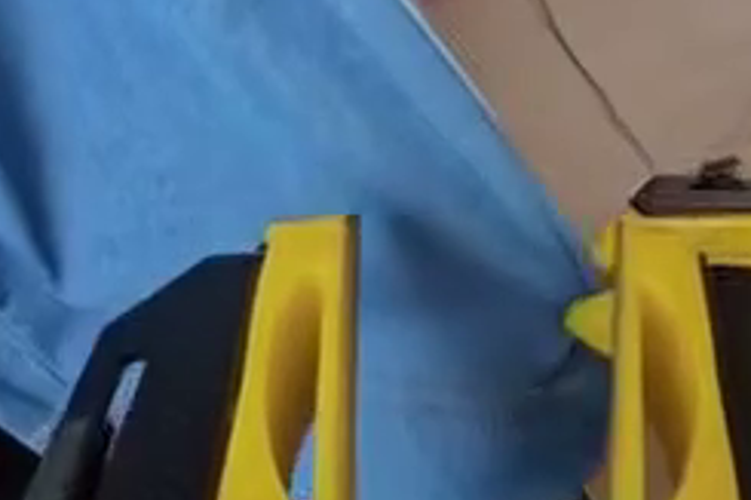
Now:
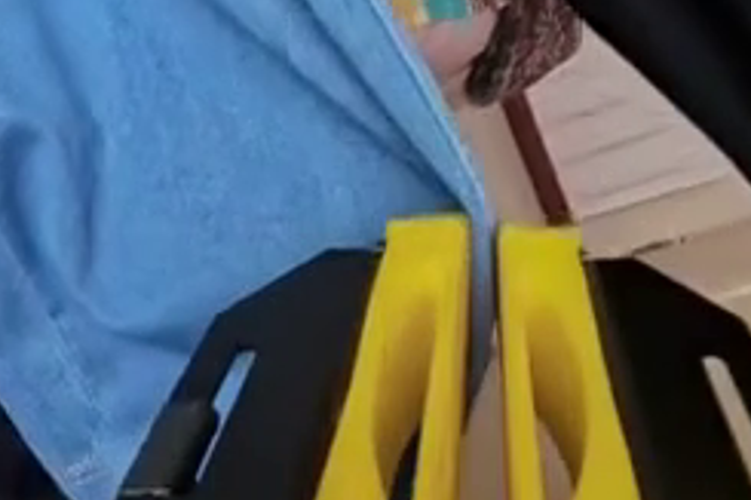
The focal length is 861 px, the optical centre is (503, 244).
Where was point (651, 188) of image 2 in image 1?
out of view
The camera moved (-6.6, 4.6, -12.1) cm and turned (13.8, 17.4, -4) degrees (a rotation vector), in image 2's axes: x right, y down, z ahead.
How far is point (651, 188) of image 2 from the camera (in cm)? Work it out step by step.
In image 1: out of view, so can't triangulate
Estimated depth ≈ 268.4 cm
